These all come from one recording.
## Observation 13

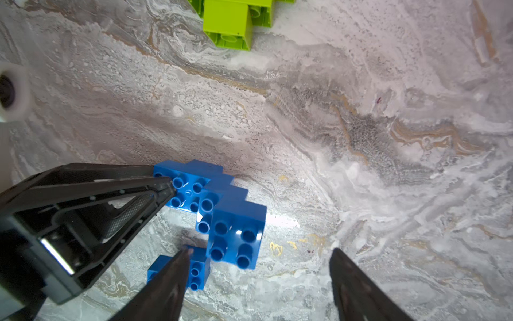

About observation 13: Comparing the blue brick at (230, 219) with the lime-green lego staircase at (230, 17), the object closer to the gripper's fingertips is the blue brick.
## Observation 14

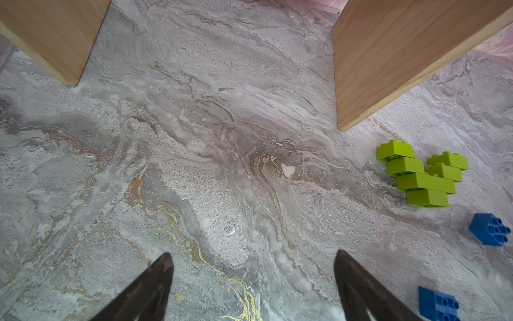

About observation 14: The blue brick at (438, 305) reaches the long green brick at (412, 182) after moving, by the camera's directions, 0.1 inches to the left, 5.5 inches up and 1.3 inches forward.
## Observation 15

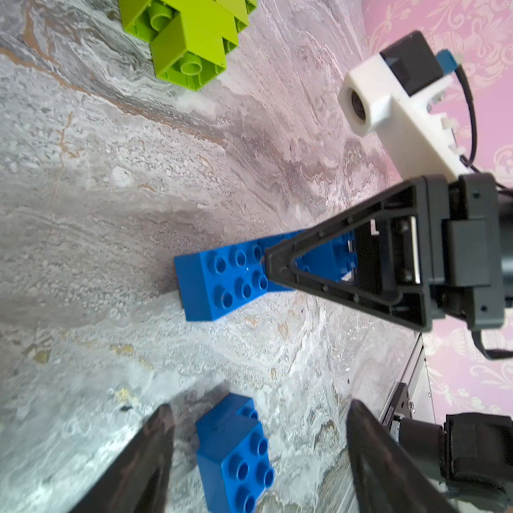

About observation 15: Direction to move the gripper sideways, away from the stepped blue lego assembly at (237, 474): right.
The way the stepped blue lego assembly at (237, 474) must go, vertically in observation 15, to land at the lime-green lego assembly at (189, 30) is up.
